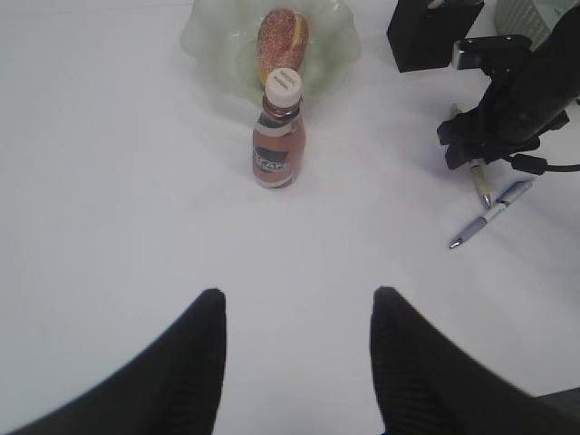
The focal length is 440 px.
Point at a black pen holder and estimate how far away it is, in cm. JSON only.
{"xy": [423, 33], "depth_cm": 54.6}
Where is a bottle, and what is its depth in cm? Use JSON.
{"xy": [278, 130], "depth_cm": 42.8}
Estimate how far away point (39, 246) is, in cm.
48.3
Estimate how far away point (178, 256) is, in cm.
48.9
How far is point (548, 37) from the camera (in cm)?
35.8
